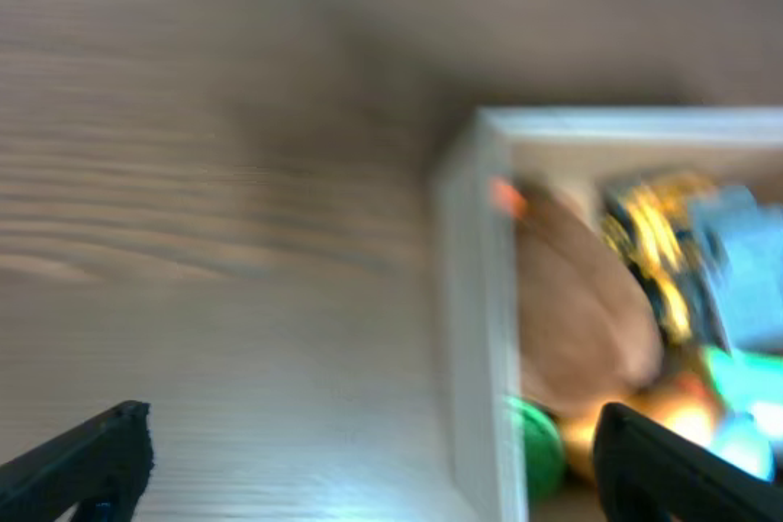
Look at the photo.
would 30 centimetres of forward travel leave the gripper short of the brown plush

no

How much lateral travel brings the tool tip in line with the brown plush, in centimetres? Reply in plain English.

From here, 10.0 centimetres to the right.

